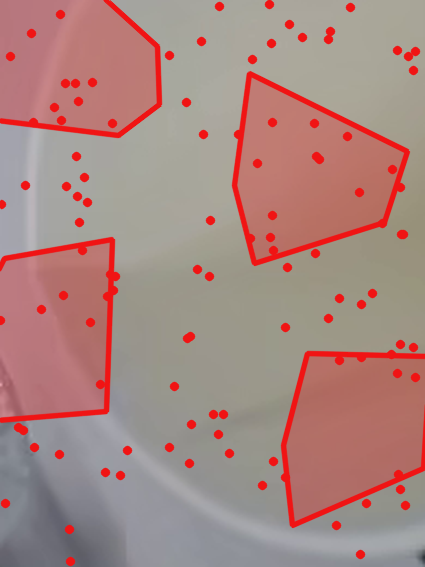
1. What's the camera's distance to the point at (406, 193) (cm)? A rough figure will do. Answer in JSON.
{"result_cm": 16}
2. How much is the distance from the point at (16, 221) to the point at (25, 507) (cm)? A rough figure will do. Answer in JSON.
{"result_cm": 9}
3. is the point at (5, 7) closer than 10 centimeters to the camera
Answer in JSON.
{"result": false}
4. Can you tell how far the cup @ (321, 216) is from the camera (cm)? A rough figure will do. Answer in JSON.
{"result_cm": 15}
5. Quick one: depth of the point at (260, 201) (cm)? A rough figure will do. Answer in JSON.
{"result_cm": 14}
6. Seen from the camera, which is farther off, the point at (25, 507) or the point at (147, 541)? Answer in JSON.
{"result": "point at (25, 507)"}
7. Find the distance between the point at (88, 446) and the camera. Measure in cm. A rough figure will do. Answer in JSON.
{"result_cm": 31}
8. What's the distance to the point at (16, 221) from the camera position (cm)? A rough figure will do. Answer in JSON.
{"result_cm": 32}
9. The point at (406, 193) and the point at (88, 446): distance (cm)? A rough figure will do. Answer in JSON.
{"result_cm": 18}
